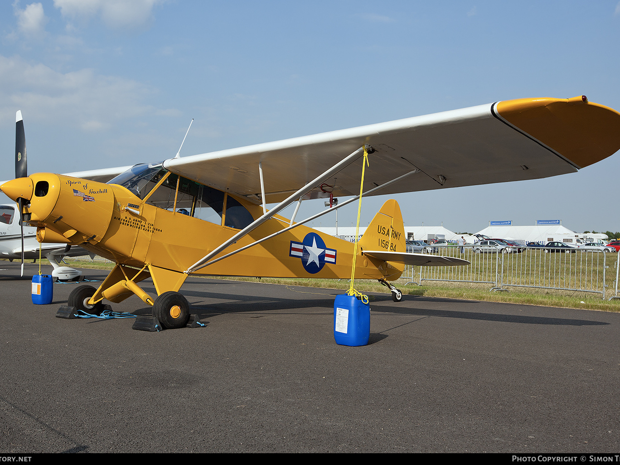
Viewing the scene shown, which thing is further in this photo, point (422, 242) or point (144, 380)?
point (422, 242)

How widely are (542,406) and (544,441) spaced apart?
752 mm

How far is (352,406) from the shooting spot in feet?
9.97

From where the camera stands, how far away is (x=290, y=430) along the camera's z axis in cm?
256

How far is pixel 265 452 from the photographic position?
2.24 m

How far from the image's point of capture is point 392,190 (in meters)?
8.13

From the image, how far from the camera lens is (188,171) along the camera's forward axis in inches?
285

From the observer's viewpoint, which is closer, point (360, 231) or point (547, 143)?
point (547, 143)

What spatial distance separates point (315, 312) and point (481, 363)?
4.53 m

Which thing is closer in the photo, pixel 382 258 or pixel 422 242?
pixel 382 258

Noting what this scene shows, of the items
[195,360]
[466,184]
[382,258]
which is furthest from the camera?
[382,258]

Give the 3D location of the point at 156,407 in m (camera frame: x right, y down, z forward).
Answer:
(-1.07, 1.22, 2.94)

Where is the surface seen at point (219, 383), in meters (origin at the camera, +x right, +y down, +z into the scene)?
(-0.76, 1.27, 3.56)

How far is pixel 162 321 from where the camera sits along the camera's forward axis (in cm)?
596

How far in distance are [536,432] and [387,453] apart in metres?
1.05

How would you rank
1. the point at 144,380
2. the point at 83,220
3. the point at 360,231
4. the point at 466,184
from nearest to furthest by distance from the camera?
the point at 144,380, the point at 83,220, the point at 466,184, the point at 360,231

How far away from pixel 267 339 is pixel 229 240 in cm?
213

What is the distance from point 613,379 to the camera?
13.0ft

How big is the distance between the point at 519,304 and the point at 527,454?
9520 mm

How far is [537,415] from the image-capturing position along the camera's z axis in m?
2.92

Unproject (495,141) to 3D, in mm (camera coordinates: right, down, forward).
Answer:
(2390, -1170, 5427)

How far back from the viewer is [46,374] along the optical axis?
12.2ft

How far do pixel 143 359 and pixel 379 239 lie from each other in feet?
24.6
